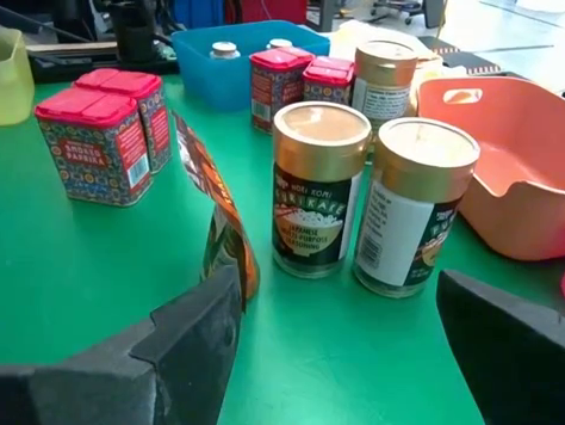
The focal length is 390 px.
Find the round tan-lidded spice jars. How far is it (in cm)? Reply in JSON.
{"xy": [402, 213], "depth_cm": 22.0}
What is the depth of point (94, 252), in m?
0.289
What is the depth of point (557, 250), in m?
0.292
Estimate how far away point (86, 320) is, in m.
0.244
